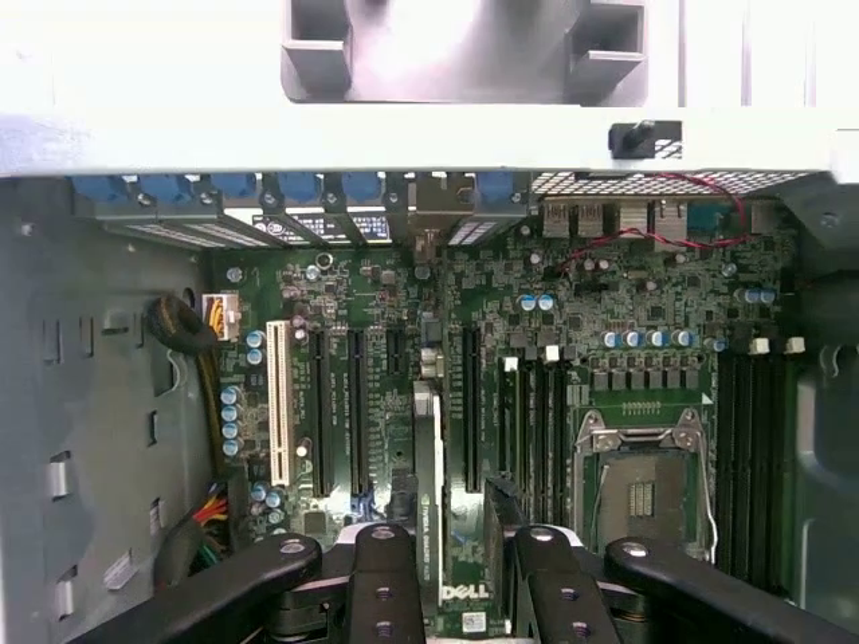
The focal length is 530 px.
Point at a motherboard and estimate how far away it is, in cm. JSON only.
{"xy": [392, 379], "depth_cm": 28.8}
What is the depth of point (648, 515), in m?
0.30
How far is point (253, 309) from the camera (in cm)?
28.2
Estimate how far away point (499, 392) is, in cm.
28.9
